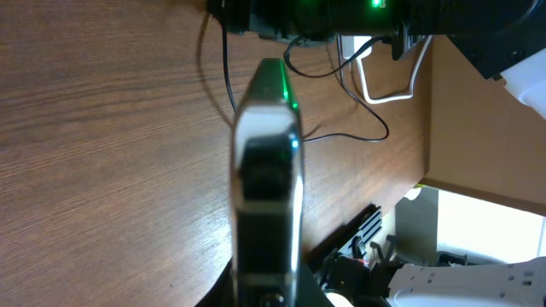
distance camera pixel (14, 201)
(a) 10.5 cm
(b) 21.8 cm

b

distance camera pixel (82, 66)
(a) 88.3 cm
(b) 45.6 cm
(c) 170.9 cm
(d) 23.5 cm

d

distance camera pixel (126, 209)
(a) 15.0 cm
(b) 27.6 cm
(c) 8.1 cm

b

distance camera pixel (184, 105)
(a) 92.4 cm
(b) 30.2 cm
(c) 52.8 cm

b

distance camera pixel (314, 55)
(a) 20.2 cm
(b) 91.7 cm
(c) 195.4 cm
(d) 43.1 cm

d

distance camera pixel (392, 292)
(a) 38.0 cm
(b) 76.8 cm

a

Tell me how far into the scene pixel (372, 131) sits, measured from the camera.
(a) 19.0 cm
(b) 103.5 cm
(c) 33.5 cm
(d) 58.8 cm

d

